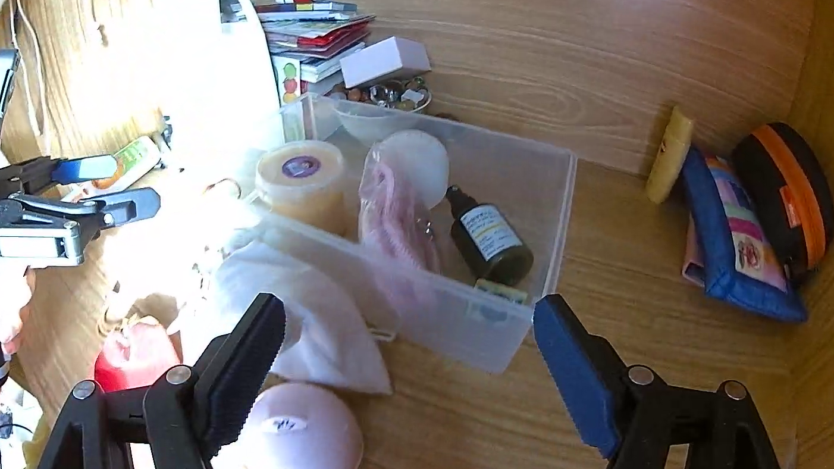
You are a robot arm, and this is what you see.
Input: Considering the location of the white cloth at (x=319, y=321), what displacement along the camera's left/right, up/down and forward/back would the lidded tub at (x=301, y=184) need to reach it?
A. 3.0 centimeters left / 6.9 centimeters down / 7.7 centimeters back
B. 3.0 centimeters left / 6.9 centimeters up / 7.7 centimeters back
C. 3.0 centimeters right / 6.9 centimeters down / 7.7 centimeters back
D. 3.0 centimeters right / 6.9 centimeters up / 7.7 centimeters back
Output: C
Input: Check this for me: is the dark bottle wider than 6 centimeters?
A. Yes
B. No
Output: B
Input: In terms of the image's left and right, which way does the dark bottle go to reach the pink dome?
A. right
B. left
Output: B
